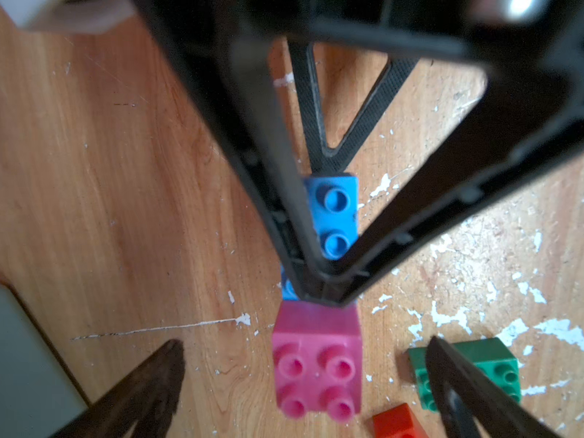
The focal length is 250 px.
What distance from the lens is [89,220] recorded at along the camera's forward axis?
20.5 cm

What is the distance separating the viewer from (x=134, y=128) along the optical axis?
7.16 inches

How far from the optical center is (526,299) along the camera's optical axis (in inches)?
6.46

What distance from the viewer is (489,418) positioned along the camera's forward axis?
6.2 centimetres

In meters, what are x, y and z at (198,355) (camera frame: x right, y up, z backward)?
(-0.080, -0.110, -0.219)

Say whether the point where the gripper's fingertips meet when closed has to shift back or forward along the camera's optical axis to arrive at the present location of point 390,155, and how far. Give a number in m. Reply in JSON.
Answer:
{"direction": "forward", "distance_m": 0.061}

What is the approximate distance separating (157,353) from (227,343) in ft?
0.45

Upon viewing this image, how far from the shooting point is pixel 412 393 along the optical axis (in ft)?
0.64

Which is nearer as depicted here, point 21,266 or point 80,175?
point 80,175

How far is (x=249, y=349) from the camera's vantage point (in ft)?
0.68

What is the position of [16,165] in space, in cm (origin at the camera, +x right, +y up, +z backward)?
(-22.1, 4.0, -20.5)

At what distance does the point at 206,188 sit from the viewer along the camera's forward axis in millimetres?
183

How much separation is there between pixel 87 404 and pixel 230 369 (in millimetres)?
158

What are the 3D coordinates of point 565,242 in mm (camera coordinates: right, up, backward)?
(177, -14, -152)

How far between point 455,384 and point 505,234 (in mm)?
127

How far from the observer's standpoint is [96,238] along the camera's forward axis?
208 millimetres

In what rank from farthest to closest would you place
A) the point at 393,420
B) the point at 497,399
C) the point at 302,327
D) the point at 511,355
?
the point at 393,420 > the point at 511,355 > the point at 302,327 > the point at 497,399

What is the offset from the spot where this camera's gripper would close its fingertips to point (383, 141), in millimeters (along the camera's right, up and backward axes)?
(55, 95, -60)

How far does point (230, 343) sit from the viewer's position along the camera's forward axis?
21.0 centimetres

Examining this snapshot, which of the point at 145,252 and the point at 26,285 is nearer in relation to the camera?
the point at 145,252

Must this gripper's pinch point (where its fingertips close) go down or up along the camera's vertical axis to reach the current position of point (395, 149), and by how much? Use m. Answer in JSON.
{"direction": "up", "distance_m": 0.090}

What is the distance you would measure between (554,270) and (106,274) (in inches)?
13.22

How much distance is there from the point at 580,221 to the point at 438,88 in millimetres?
121

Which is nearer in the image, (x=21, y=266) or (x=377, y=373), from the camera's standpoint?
(x=377, y=373)

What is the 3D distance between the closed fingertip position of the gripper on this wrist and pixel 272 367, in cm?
13.3

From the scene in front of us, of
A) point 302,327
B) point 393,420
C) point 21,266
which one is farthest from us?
point 21,266

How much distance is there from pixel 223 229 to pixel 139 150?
8.2 centimetres
